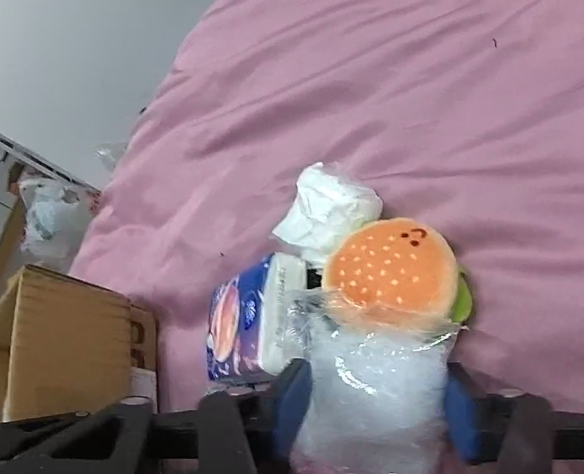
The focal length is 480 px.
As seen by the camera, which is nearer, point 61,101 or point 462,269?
point 462,269

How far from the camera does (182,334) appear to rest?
0.940ft

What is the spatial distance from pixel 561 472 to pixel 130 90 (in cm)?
141.9

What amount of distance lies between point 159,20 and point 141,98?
0.794 ft

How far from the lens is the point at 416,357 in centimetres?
13.5

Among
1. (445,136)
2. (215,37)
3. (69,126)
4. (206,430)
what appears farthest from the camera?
(69,126)

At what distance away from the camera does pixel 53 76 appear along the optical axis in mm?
1160

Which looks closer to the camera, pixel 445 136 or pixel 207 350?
pixel 445 136

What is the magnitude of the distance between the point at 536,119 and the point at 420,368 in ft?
0.39

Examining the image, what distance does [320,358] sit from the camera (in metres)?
0.15

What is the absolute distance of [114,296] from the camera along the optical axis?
0.925 feet

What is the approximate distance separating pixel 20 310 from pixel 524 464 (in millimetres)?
255

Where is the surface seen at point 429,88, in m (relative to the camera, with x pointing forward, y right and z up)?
(0.227, 0.067, 0.076)

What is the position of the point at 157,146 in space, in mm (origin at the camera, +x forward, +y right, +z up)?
(398, -117, 77)

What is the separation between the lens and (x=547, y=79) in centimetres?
18.3

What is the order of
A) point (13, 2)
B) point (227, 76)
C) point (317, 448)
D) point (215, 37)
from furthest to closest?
point (13, 2), point (215, 37), point (227, 76), point (317, 448)

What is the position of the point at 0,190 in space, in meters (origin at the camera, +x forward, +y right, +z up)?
(2.142, -1.515, 0.248)

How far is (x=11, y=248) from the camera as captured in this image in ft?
7.12

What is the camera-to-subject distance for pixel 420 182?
206 mm

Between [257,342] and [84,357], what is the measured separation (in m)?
0.12

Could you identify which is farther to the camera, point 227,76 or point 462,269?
point 227,76

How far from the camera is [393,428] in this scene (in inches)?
5.18

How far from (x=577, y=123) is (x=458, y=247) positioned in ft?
0.24
